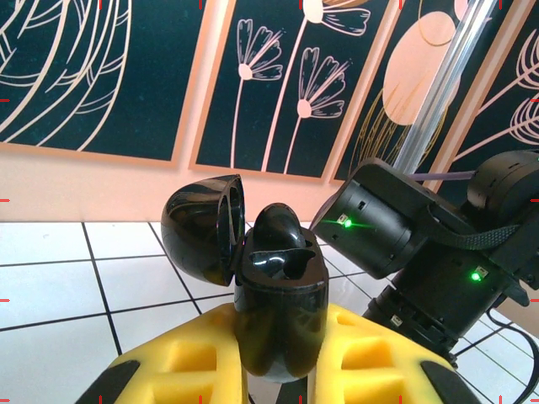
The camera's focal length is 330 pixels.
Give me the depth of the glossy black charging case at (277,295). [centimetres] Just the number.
6.2
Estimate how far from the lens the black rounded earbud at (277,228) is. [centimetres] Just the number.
8.5
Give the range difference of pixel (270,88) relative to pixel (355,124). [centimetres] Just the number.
-16.1
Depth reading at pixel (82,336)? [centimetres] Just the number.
32.4
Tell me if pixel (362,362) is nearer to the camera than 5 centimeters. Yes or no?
no
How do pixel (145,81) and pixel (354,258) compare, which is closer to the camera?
pixel (354,258)
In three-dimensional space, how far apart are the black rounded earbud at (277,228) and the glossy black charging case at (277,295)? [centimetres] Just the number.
2.5
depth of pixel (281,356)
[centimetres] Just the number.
6.6
